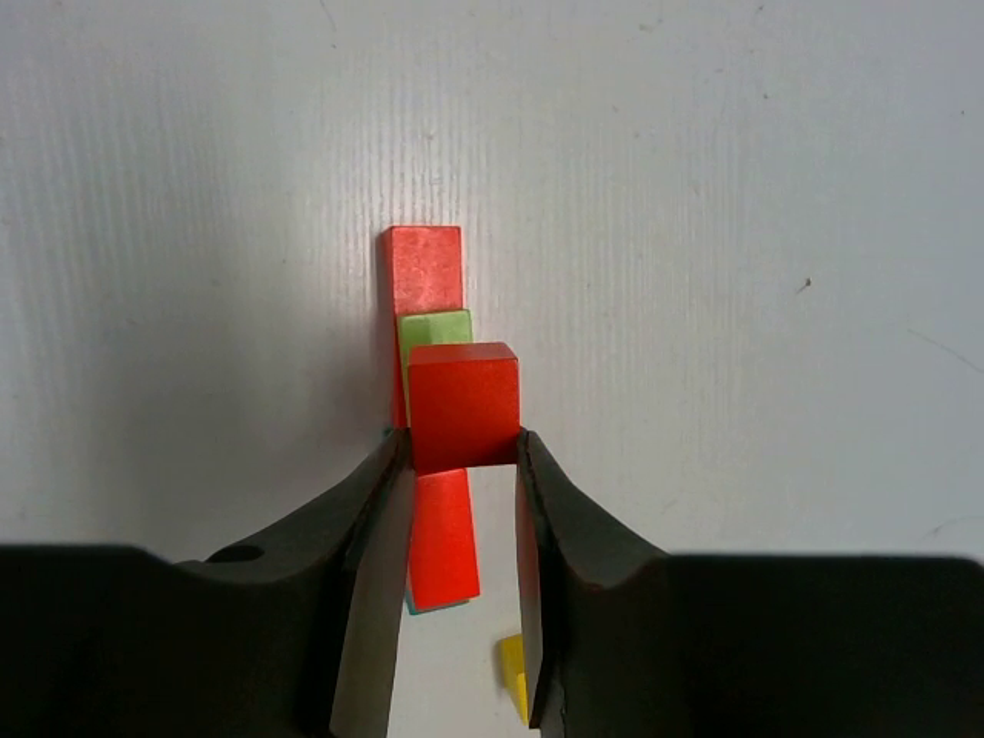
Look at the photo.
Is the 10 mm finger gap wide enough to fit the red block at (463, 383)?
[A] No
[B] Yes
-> A
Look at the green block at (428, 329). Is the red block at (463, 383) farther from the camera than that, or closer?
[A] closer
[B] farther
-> A
